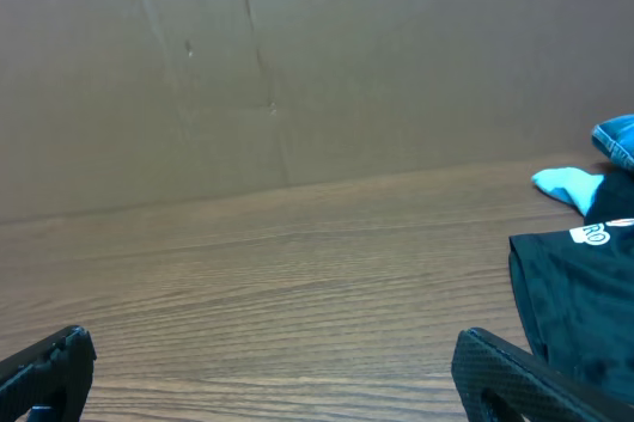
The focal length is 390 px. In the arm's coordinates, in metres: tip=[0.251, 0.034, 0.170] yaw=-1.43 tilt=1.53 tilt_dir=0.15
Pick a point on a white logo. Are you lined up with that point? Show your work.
White logo: at (595, 234)
Going straight down, the gripper lands: below the picture
Gap right in the picture ≈ 0.260 m
Gap up in the picture ≈ 0.227 m
Picture right, in the arm's axes = (cos(yaw), sin(yaw)) = (cos(-1.43), sin(-1.43)) = (0.140, -0.990)
Picture up, in the arm's axes = (-sin(yaw), cos(yaw)) = (0.990, 0.140)
Move = gap right × picture right + gap up × picture up = 0.260 × (0.140, -0.990) + 0.227 × (0.990, 0.140) = (0.261, -0.226) m
Target = tip + move = (0.251, 0.034) + (0.261, -0.226) = (0.512, -0.192) m
Length of the move = √(0.261² + (-0.226)²) = 0.345 m
Lined up (within 0.02 m)? 0.345 ≥ 0.02, so no
